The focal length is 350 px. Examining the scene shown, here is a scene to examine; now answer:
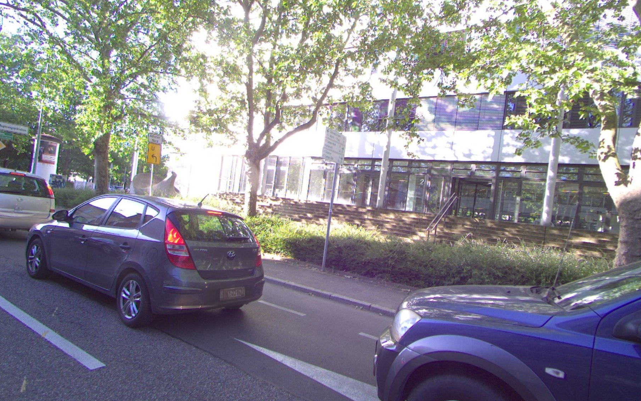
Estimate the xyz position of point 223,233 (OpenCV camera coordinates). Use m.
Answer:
(-1.28, 0.42, 4.63)

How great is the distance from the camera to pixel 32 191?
8846 millimetres

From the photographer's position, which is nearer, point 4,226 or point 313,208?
point 4,226

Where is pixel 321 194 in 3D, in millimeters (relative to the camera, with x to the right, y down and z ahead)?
(70, -388, 26822)

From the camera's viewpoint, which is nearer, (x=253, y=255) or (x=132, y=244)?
(x=132, y=244)

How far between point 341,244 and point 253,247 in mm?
5132

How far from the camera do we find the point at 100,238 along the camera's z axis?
4448 mm

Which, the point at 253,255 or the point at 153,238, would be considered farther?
the point at 253,255

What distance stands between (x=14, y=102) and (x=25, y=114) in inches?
52.0

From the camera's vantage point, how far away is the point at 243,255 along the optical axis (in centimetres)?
455

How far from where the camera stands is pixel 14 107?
38111mm

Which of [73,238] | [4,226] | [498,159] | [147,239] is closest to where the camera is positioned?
[147,239]

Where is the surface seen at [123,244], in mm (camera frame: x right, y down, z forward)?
(-2362, 507, 4216)

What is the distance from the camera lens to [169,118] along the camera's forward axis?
18.8 m

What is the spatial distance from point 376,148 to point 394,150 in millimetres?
1225

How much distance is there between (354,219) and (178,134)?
11367 millimetres

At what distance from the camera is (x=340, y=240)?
32.9ft

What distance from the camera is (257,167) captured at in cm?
1231

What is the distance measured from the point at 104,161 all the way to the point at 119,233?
15.4 metres

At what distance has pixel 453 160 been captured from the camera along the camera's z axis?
801 inches

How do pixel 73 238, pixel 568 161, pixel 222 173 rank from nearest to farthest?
pixel 73 238 → pixel 568 161 → pixel 222 173

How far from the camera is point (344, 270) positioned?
9231mm

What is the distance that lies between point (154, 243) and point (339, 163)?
6023 millimetres
